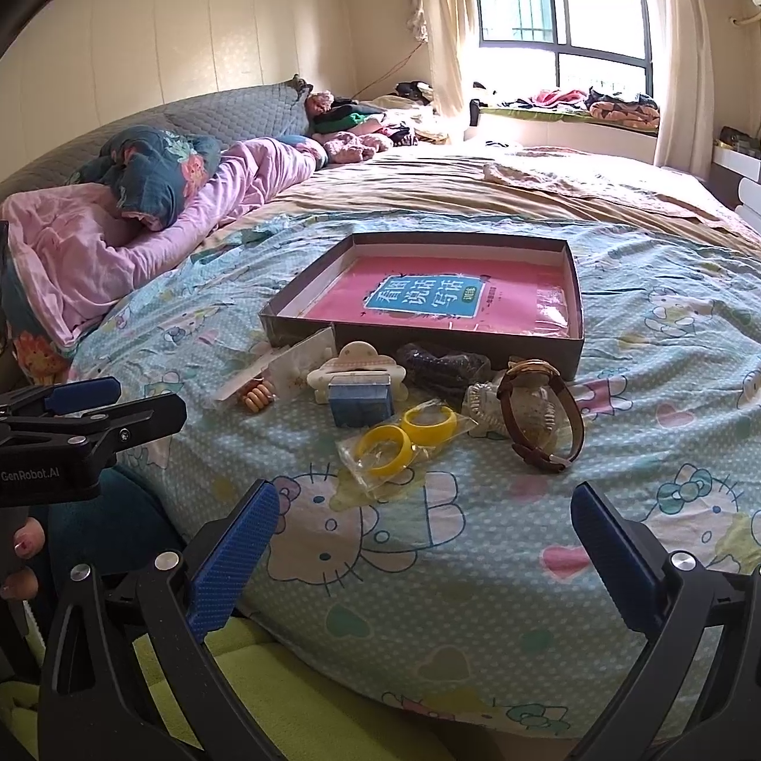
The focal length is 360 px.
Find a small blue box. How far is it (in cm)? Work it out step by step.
Location: (359, 405)
Opposite edges: (329, 404), (392, 401)
Size in the image = √((392 − 329)² + (404 − 401)²) = 63 px
Actual size ≈ 4.5 cm
Distance from the camera = focal length × actual size / size in the image = 360 × 4.5 / 63 = 25.7 cm
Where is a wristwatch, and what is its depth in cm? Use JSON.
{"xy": [524, 448], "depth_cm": 21.5}
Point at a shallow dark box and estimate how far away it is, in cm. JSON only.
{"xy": [284, 326], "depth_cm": 32.7}
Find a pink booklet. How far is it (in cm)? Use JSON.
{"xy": [450, 294], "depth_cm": 38.6}
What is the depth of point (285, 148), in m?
1.046
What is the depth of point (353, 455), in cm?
22.8
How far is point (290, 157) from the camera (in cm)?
105.5
